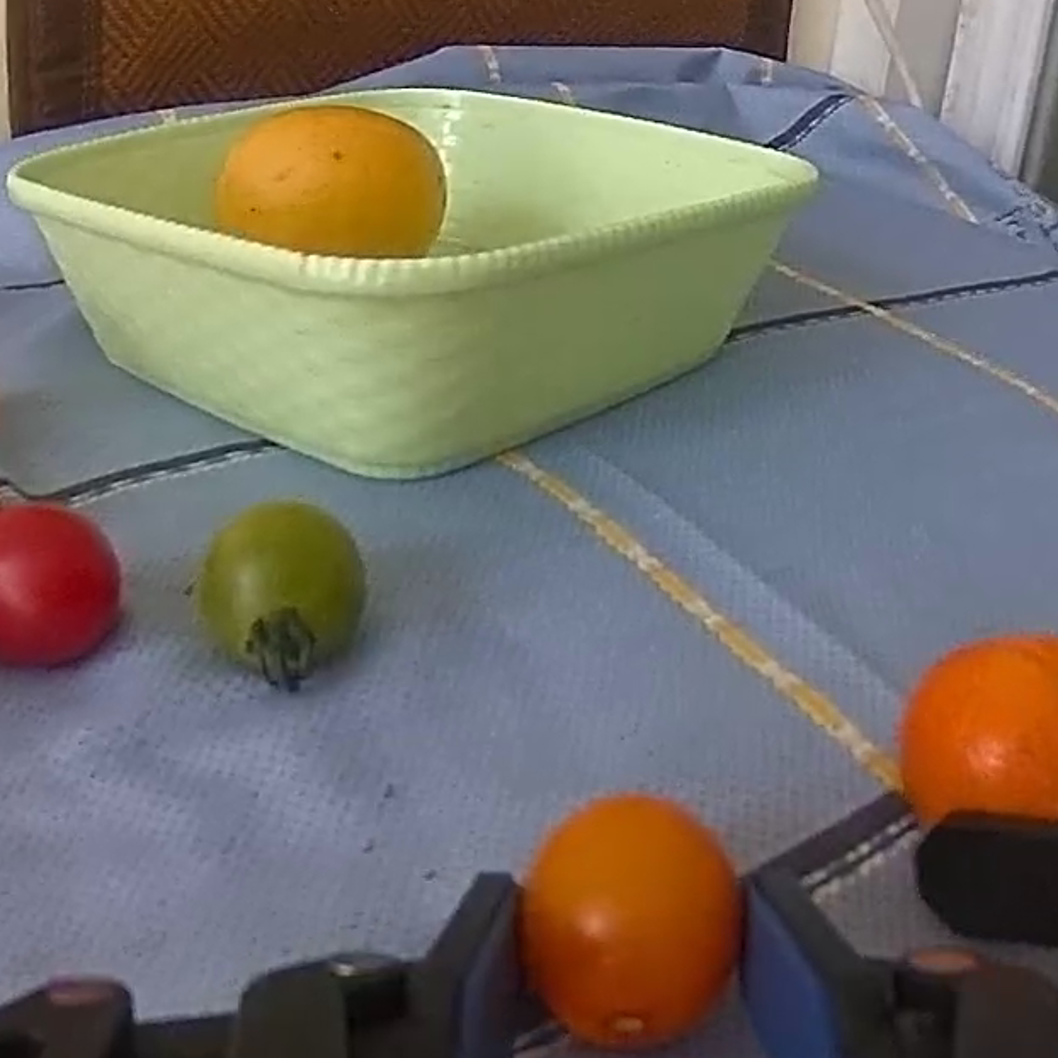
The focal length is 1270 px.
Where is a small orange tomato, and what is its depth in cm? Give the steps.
Location: (633, 895)
Edges: (630, 795), (630, 1048)
Size in pixels = 1048 - 795 = 253 px
Physical size ≈ 3.0 cm
Depth = focal length × physical size / size in pixels = 1270 × 3.0 / 253 = 15.1 cm
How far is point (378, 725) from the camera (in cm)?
20.4
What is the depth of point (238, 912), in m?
0.168
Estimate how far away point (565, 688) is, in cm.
21.9
